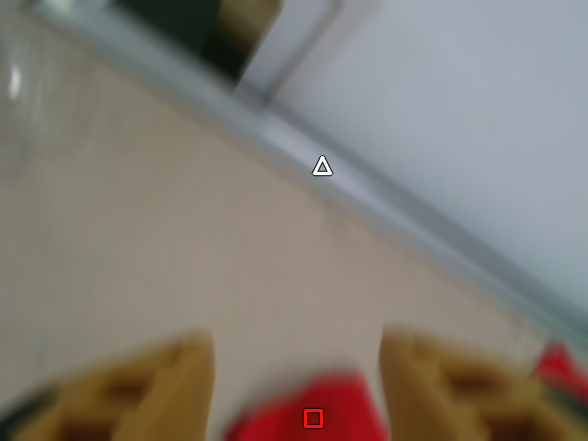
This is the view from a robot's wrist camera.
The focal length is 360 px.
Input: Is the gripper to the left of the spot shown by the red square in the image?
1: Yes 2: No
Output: 1: Yes
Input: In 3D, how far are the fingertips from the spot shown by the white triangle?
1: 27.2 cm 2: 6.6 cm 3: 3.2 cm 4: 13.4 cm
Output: 1: 27.2 cm
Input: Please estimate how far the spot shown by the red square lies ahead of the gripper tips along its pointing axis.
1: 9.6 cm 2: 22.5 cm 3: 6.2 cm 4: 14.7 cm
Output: 1: 9.6 cm
